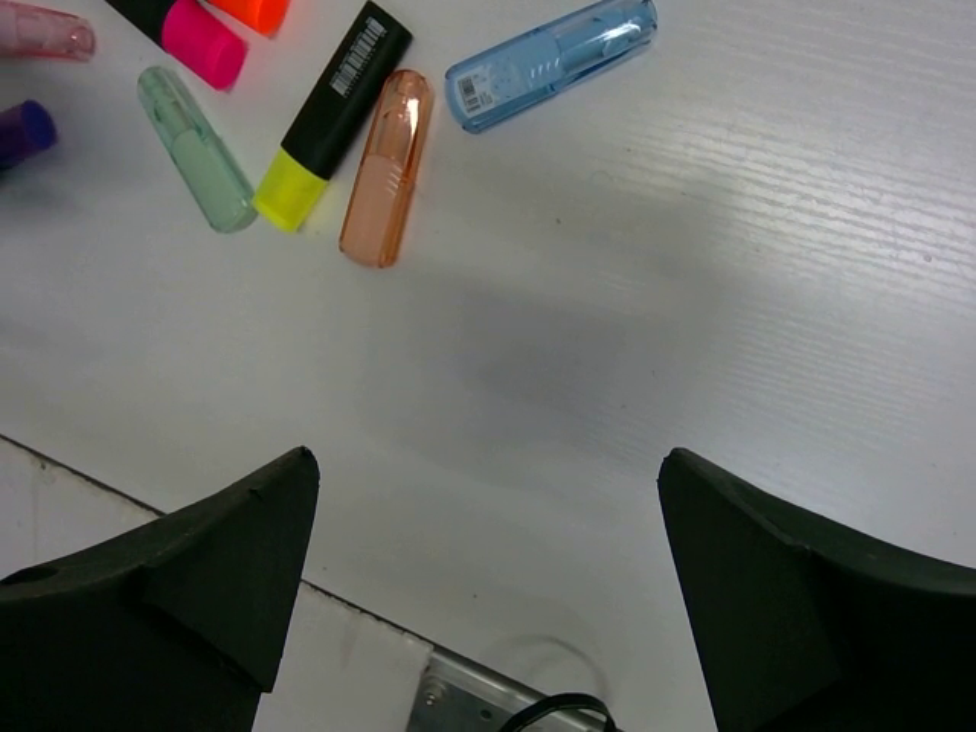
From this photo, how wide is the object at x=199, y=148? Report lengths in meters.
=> Just about 0.026 m.
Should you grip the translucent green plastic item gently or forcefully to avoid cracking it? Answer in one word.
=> Gently
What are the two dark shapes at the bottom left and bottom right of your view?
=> Your gripper's fingers
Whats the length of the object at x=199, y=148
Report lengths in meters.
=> It's 0.087 m long.
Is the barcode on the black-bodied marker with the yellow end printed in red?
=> No, the barcode is white.
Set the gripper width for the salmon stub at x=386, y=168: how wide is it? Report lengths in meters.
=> That'd be about 0.026 m.
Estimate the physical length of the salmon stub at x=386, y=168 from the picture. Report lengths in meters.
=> Roughly 0.085 m at its longest.
